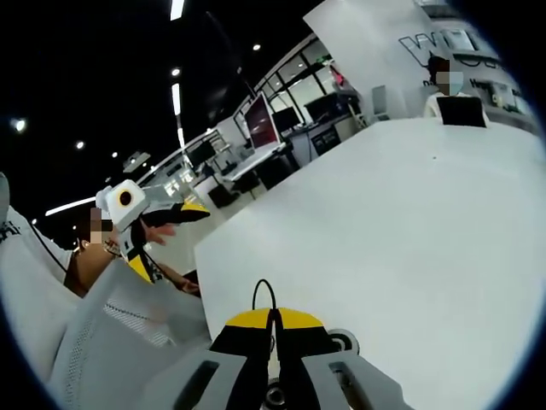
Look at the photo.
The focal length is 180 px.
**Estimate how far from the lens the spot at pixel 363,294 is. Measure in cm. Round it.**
17

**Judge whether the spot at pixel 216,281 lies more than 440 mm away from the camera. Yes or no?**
no

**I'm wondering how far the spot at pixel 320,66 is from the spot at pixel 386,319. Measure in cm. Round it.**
376

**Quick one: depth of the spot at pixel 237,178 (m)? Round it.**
0.64

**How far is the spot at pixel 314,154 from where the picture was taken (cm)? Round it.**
199

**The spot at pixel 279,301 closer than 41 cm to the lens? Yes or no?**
yes

